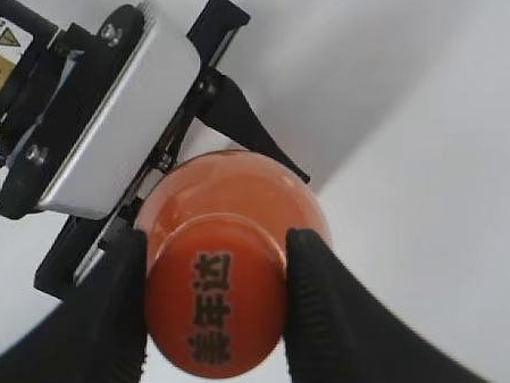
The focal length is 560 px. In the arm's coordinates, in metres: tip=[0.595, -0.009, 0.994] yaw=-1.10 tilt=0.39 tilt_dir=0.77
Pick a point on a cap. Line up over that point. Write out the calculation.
Cap: at (212, 304)
Where the gripper would land: (218, 274)
Gap right in the picture ≈ 0.000 m
Gap up in the picture ≈ -0.002 m
Picture right, in the arm's axes = (cos(yaw), sin(yaw)) = (cos(-1.10), sin(-1.10)) = (0.454, -0.891)
Picture up, in the arm's axes = (-sin(yaw), cos(yaw)) = (0.891, 0.454)
Move = gap right * picture right + gap up * picture up = 0.000 * (0.454, -0.891) + (-0.002) * (0.891, 0.454) = (-0.002, -0.001) m
Goal = tip + move = (0.595, -0.009) + (-0.002, -0.001) = (0.593, -0.010) m
Distance to move = sqrt((-0.002)^2 + (-0.001)^2) = 0.002 m
Lined up to begin with (within 0.02 m)? 0.002 < 0.02, so yes
